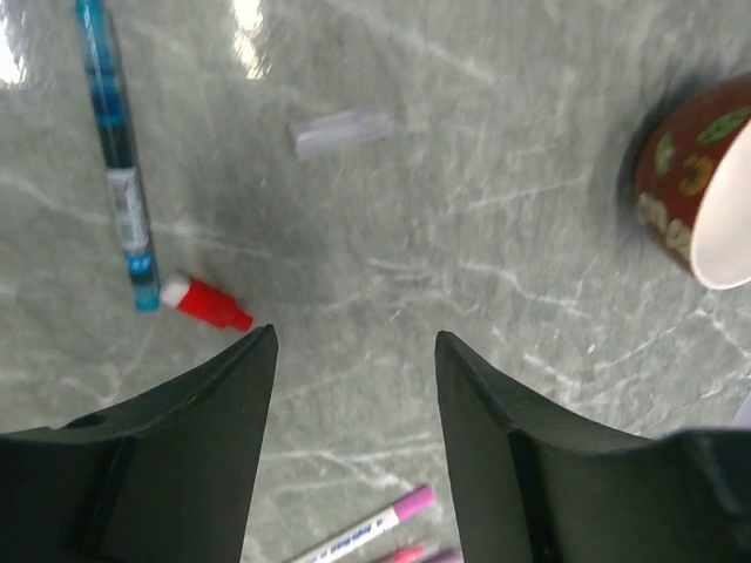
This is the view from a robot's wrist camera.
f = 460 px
Right or left: which direction should I push the red cap at (209, 303) to close its gap with the photo's centre line?
1: right 2: left
1
Does the patterned cup fall inside the right half of the frame?
1: no 2: yes
2
Mirror this picture across its vertical midline: is the patterned cup now right or left of centre?
1: right 2: left
2
